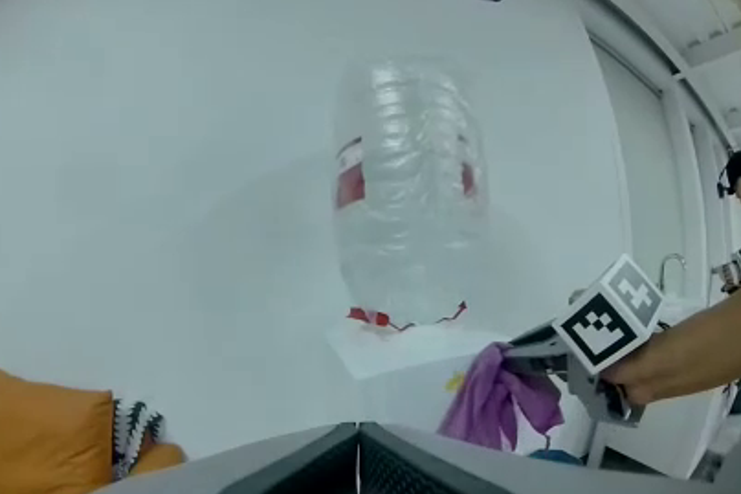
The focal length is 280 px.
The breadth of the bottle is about 236 mm.
